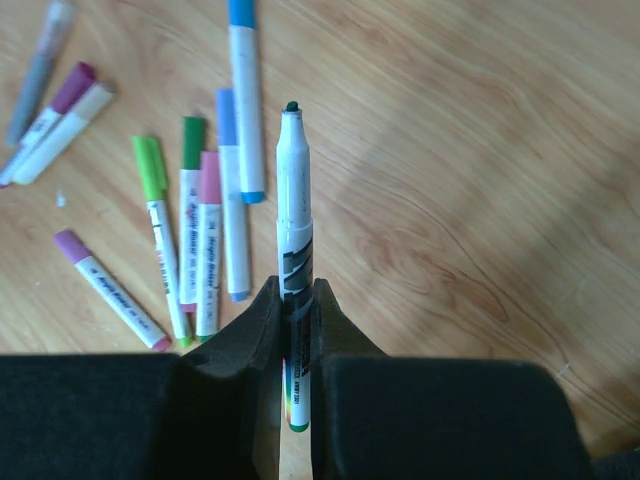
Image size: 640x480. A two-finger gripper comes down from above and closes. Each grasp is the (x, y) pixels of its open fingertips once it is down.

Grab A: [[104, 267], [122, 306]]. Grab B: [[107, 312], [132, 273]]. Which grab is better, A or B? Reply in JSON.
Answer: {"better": "B", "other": "too_narrow"}

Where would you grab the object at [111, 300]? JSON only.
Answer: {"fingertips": [[98, 307], [124, 258]]}

